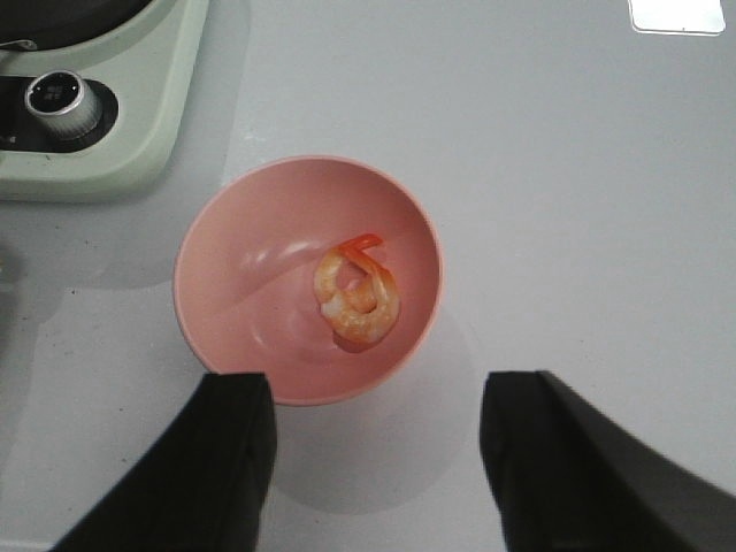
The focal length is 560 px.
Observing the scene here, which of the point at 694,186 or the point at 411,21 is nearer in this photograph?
the point at 694,186

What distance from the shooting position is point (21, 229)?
0.364 metres

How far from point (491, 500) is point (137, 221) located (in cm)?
26.9

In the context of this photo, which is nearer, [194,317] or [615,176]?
[194,317]

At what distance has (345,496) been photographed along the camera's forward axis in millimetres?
297

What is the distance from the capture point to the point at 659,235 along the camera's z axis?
1.158 ft

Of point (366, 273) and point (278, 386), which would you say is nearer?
point (278, 386)

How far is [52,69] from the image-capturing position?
33.9 centimetres

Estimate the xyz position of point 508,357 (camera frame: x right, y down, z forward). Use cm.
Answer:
(8.2, 5.4, 32.4)

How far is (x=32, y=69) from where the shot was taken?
1.114ft

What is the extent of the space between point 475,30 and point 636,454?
1.312ft

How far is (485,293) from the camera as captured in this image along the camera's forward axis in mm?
340

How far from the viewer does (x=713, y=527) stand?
6.8cm

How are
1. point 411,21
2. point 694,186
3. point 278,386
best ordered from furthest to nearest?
point 411,21
point 694,186
point 278,386

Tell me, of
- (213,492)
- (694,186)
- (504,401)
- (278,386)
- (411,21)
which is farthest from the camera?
(411,21)

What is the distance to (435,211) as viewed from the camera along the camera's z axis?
36.4 centimetres

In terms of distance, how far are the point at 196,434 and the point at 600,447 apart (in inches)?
2.48

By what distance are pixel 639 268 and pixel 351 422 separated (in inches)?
7.70

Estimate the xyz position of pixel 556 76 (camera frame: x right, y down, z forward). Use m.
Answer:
(0.136, -0.133, 0.406)

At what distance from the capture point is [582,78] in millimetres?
405

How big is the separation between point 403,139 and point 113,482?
26.9 cm

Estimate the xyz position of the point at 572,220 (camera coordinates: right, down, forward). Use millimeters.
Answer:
(131, -27, 359)
